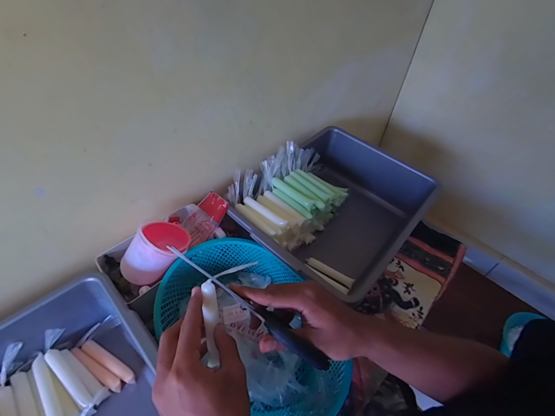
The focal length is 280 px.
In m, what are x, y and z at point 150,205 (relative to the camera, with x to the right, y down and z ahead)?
(-0.225, -0.005, 0.500)

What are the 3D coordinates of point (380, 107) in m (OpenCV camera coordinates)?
(0.345, -0.338, 0.947)

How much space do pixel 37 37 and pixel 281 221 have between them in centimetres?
39.6

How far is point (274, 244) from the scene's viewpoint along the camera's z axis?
1.564 ft

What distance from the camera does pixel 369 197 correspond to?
0.73 meters

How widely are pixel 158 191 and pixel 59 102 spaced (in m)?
0.20

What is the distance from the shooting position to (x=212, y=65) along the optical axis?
44.9 centimetres

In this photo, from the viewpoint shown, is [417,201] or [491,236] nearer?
[417,201]

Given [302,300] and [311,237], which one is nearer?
[302,300]

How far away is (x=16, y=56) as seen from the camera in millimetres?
283

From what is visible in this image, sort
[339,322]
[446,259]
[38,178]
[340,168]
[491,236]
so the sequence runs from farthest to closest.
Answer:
[491,236] > [340,168] > [446,259] > [38,178] > [339,322]

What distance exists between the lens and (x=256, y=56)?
1.634 feet

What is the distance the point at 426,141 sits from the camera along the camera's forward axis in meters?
1.00

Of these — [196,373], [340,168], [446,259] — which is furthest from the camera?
[340,168]

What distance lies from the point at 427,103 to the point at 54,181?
995mm

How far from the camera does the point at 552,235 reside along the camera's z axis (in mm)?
908

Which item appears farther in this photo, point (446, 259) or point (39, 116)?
point (446, 259)

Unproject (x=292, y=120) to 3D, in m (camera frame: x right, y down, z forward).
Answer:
(0.035, -0.209, 0.676)

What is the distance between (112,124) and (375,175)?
0.57m

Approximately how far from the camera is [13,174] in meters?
0.34

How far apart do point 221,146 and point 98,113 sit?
0.22 m

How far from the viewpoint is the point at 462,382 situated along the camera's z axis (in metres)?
0.35

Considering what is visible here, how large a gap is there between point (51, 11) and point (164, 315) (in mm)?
390
